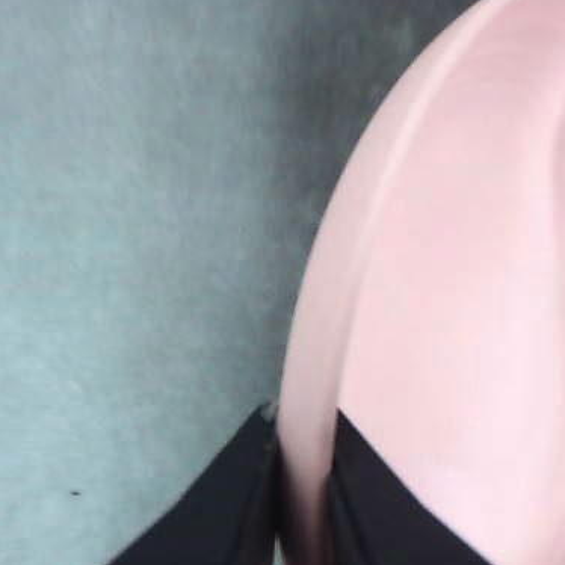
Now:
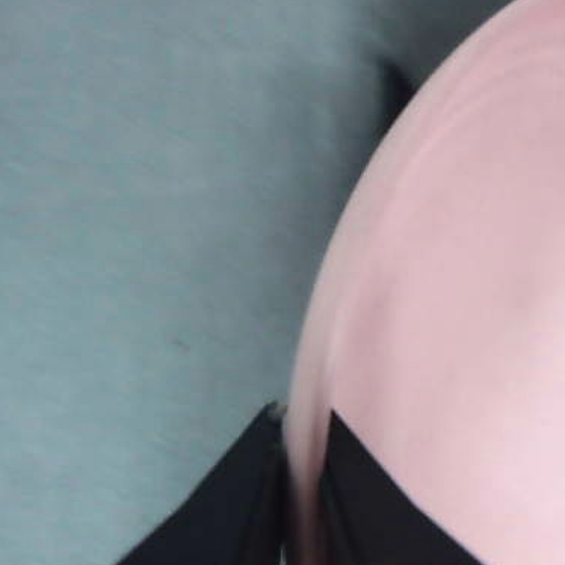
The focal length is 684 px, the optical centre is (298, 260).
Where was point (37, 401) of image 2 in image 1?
out of view
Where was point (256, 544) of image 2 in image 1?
on the gripper
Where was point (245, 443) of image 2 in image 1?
on the gripper
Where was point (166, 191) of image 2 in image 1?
[59, 251]
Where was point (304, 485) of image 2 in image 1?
moved
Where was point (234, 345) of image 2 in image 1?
[143, 494]
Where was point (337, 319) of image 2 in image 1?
moved
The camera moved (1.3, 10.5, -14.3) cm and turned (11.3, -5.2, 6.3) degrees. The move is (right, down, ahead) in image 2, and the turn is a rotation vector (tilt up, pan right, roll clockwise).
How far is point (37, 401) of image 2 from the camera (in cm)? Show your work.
Match in image 1: out of view, so can't triangulate
Estimated depth ~ 41.6 cm
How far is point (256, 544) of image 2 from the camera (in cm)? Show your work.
Match in image 1: it moves with the camera, so can't triangulate
Estimated depth ~ 8.7 cm
